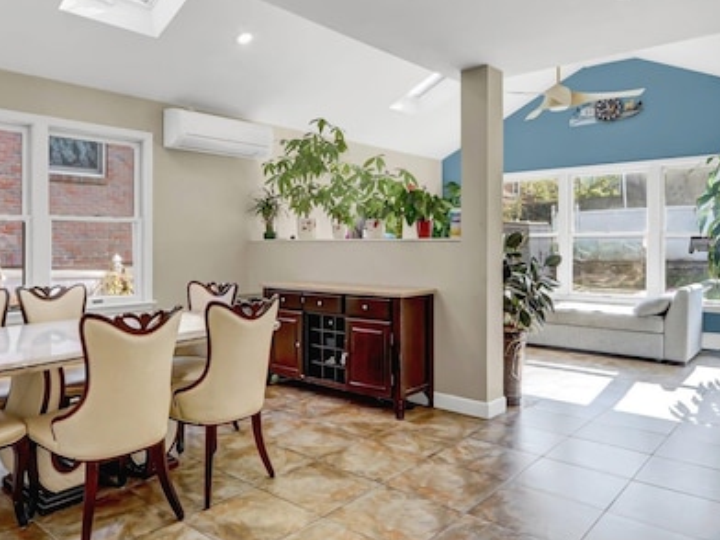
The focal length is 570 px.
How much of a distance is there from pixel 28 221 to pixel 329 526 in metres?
3.39

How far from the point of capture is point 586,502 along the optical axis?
296 cm

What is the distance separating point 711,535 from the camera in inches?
105

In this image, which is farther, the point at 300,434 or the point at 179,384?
the point at 300,434

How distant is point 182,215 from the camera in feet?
17.5

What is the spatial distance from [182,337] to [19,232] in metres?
2.33

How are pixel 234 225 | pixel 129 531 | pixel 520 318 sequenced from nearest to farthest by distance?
pixel 129 531 < pixel 520 318 < pixel 234 225

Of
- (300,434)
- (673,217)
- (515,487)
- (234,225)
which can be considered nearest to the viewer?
(515,487)

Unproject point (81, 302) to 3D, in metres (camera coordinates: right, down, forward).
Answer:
(-1.94, 0.22, 3.86)

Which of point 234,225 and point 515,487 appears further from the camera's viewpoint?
point 234,225

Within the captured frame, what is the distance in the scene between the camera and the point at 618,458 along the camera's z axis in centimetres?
356

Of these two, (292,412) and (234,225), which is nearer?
(292,412)

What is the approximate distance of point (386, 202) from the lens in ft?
16.3

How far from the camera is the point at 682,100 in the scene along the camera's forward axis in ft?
23.3

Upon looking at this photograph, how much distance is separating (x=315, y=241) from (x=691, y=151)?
16.0 feet

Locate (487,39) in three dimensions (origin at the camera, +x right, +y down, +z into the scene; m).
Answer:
(0.81, -1.48, 3.63)

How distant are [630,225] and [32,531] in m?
7.38

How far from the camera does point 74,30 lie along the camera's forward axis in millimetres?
3894

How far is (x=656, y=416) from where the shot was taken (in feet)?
14.3

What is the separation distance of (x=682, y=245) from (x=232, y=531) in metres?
6.75

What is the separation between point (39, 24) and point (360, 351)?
3.29 metres

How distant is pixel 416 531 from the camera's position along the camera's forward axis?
263cm

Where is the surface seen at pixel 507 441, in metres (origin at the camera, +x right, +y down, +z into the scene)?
(0.92, 1.08, 3.80)
